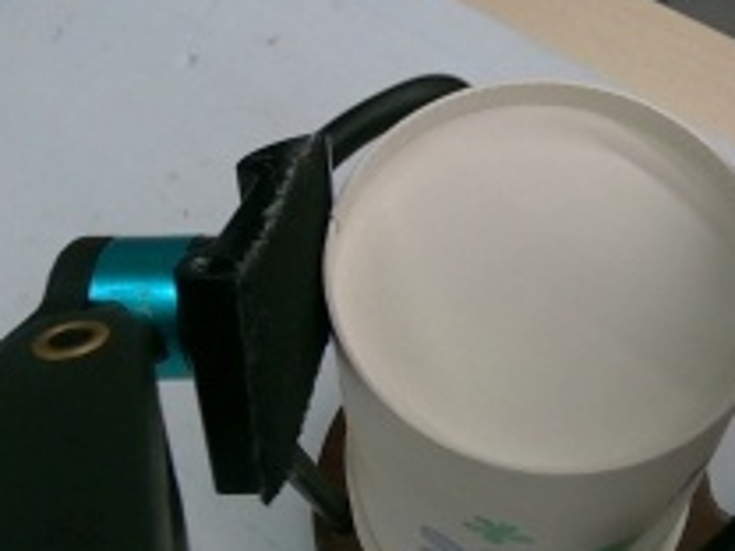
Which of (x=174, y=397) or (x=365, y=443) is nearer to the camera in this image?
(x=365, y=443)

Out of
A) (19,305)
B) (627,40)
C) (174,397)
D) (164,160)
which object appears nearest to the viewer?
(174,397)

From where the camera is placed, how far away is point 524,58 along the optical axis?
0.986ft

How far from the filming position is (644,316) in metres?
0.090

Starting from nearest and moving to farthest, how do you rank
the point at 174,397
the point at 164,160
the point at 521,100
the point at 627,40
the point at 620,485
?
the point at 620,485
the point at 521,100
the point at 174,397
the point at 164,160
the point at 627,40

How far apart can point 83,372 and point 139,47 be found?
0.914ft

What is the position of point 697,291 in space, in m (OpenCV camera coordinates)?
(0.041, 0.002, 0.091)

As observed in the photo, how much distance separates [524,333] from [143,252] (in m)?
0.045

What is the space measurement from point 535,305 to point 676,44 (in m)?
0.273

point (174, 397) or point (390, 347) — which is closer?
point (390, 347)

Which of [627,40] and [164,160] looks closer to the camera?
[164,160]

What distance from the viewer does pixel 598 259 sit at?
3.73 inches

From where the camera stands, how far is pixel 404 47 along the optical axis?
12.17 inches

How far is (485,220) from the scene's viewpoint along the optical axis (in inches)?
3.91

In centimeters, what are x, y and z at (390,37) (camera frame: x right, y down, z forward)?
(1.0, -9.8, 31.3)

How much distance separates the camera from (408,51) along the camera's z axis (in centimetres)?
30.8

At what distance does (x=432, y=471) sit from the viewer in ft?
0.305

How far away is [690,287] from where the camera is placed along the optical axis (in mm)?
91

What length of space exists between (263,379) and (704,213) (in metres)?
0.059

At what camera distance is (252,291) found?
0.265 ft

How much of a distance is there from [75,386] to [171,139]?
9.40 inches

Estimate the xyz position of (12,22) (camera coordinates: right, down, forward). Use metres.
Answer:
(-0.146, -0.105, 0.336)

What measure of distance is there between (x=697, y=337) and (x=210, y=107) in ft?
0.809
